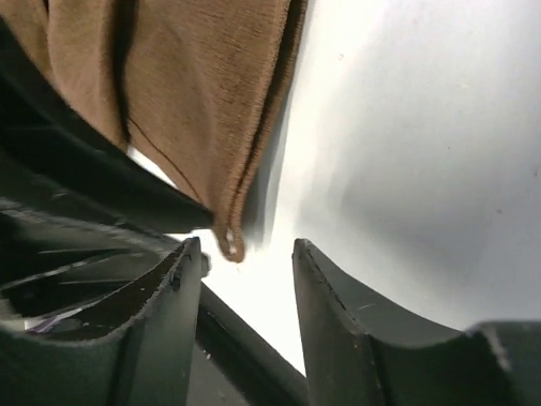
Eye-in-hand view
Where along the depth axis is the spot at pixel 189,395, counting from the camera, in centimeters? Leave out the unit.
27.1
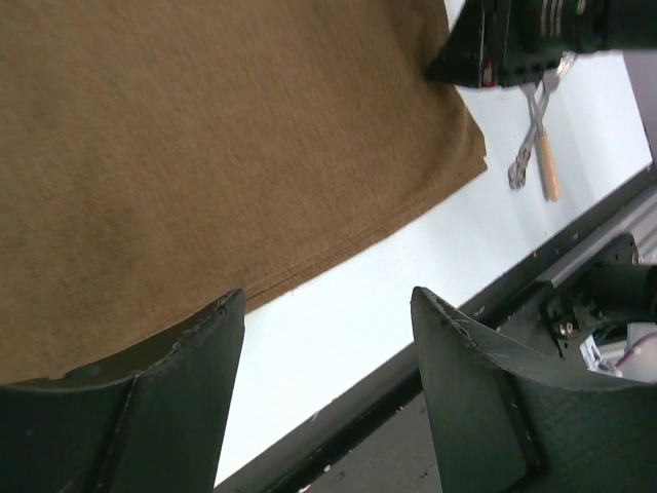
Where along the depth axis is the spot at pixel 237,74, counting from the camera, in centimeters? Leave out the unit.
28.6
